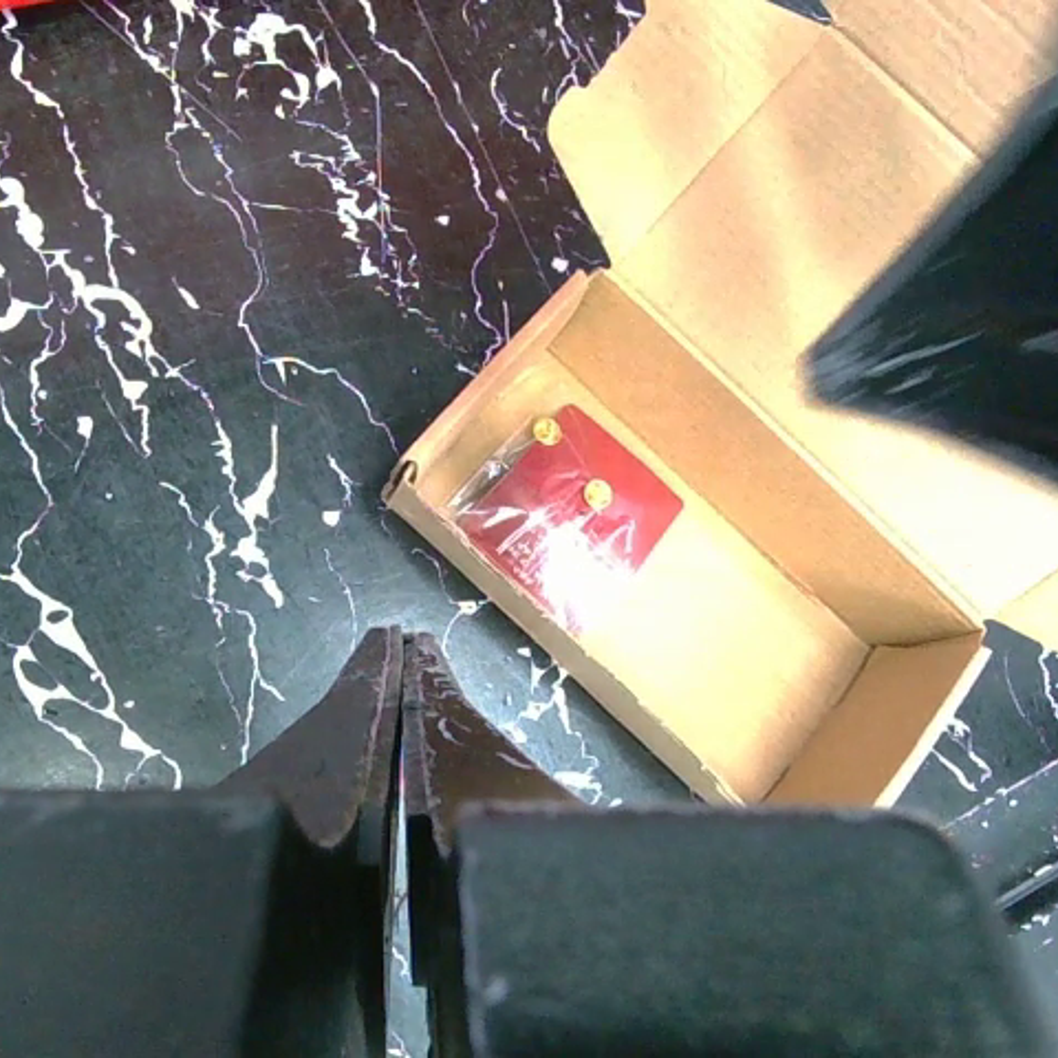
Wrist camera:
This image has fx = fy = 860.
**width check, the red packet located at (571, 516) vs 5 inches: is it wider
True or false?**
False

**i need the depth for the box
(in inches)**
10.2

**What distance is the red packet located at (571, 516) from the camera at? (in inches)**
12.4

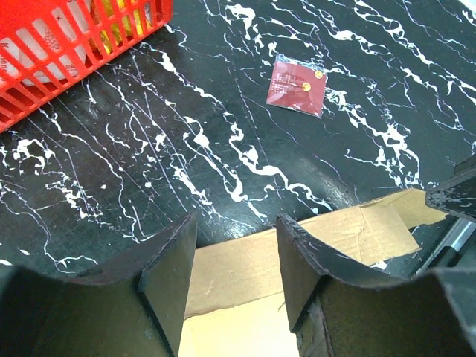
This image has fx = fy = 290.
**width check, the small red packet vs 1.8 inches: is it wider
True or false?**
True

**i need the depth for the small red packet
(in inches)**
14.3

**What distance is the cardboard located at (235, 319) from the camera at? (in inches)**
11.9

